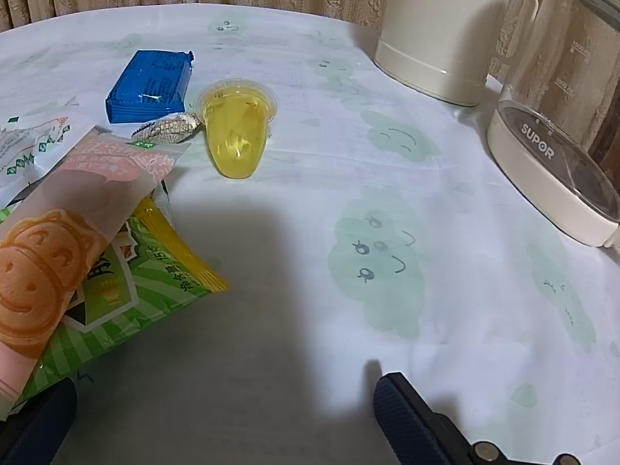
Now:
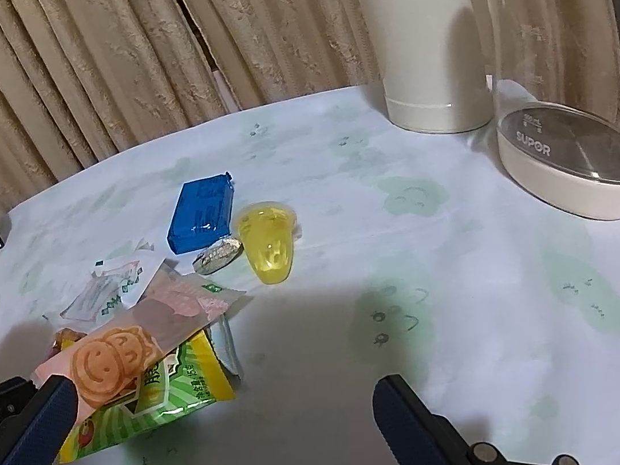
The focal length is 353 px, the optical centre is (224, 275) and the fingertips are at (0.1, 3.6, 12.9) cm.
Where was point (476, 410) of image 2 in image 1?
[466, 381]
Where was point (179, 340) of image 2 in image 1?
[124, 216]
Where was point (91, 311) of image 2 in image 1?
out of view
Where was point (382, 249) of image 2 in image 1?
[366, 177]
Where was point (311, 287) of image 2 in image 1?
[282, 193]
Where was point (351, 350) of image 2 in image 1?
[331, 278]
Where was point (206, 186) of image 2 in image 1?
[165, 59]
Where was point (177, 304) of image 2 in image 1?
[105, 169]
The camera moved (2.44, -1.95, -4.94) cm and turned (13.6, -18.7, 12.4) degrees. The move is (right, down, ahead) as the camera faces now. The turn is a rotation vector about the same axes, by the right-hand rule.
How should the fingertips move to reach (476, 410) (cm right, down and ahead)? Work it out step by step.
Same point in image 1: (466, 381)
Lens distortion: large, but it mostly cancels out here
Without the rotation = (466, 381) rotated by (-13.6, 18.7, -12.4) degrees = (788, 446)
Parallax in x = 788 - 476 = 312 px
Pixels from centre = 788 - 224 = 564 px
Depth = (focal length · move right - pixels from centre · move ahead) / parallax = (353 · 2.44 - 564 · (-4.94)) / 312 = (861.32 - (-2786.16)) / 312 = 3647.48 / 312 = 11.7 cm
Right of the camera ≈ 11.1 cm
Down from the camera ≈ 6.0 cm
From the fingertips = (right, down, depth) - fingertips = (11.1, 6.0, 11.7) - (0.1, 3.6, 12.9) = (11.0, 2.4, -1.2) cm
If I closed now, would that point be between the fingertips? no
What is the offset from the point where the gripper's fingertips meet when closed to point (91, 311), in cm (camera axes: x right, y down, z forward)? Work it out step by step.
Same point in image 1: out of view, so can't triangulate
Estimated depth ≈ 23.7 cm
Right of the camera ≈ -9.4 cm
Down from the camera ≈ 2.6 cm
From the fingertips = (right, down, depth) - fingertips = (-9.4, 2.6, 23.7) - (0.1, 3.6, 12.9) = (-9.5, -1.0, 10.8) cm
If I closed now, would that point be between the fingertips? no
